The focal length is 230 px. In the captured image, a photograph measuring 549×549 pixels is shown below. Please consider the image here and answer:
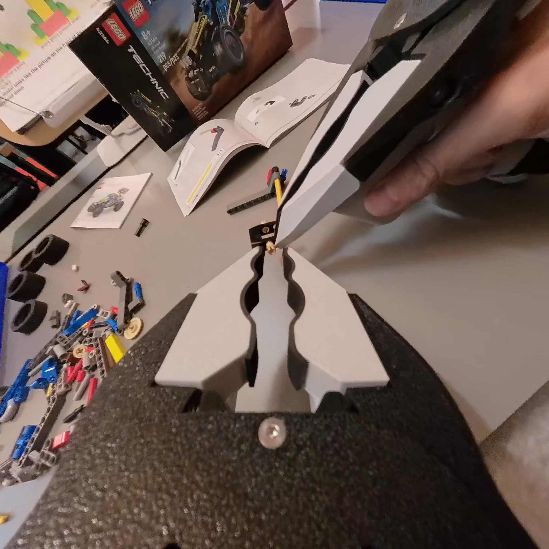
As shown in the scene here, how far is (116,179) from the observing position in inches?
15.37

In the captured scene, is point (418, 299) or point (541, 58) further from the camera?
point (418, 299)

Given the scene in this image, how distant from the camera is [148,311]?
0.228 meters

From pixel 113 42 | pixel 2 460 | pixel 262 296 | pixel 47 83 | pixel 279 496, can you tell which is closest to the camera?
pixel 279 496

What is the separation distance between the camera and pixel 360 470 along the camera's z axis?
0.045 metres

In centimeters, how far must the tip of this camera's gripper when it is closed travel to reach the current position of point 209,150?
19.5

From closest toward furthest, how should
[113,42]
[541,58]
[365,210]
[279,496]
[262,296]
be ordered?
1. [279,496]
2. [541,58]
3. [365,210]
4. [262,296]
5. [113,42]

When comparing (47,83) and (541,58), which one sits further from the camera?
(47,83)

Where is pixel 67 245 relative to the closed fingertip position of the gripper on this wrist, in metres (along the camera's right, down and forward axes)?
(-0.323, -0.031, 0.207)

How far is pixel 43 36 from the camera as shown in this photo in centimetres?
30.9

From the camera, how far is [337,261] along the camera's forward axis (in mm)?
171

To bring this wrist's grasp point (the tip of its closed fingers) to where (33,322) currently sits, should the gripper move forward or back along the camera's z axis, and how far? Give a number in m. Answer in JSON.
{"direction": "forward", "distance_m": 0.137}

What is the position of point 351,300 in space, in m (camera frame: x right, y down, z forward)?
(0.031, 0.011, 0.093)

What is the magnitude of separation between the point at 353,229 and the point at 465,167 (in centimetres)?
7.3

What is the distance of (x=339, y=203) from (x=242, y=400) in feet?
0.450

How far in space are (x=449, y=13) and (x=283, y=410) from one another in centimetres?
19.2

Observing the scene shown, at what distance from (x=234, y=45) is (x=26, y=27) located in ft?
0.891

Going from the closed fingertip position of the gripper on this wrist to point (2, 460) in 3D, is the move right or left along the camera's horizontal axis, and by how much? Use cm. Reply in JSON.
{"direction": "left", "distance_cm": 25.7}

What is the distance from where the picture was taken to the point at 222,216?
247 mm

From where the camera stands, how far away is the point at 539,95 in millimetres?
75

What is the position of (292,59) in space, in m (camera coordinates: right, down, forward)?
(0.027, -0.318, 0.341)

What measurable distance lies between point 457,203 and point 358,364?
151 mm

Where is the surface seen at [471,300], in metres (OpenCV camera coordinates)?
(0.110, 0.014, 0.129)

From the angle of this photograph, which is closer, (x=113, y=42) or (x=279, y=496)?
(x=279, y=496)

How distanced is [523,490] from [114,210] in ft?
1.530

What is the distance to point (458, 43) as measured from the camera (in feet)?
0.227

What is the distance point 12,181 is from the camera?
5.763 feet
